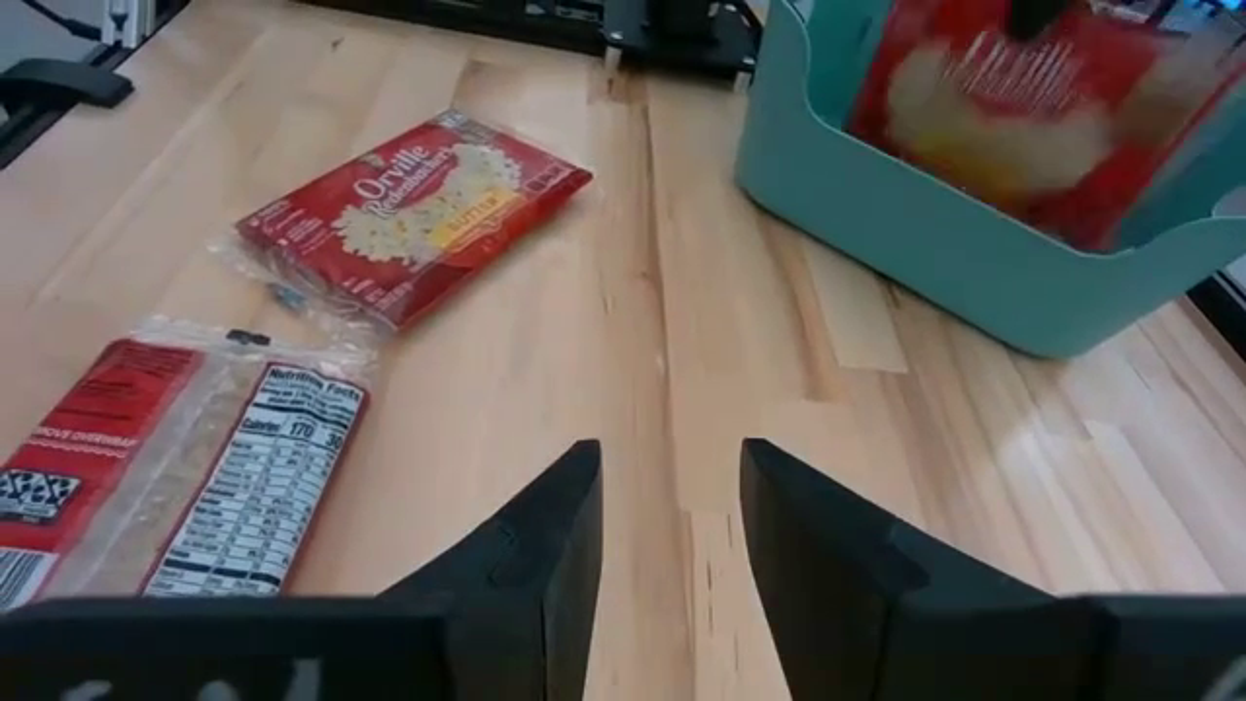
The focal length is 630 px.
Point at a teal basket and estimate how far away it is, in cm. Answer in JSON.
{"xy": [1048, 295], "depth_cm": 32.7}
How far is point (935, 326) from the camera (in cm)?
36.4
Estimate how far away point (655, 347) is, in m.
0.314
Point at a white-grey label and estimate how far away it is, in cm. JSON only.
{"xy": [226, 557], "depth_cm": 20.3}
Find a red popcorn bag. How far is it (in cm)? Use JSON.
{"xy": [1044, 117], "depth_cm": 32.2}
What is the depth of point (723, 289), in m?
0.351
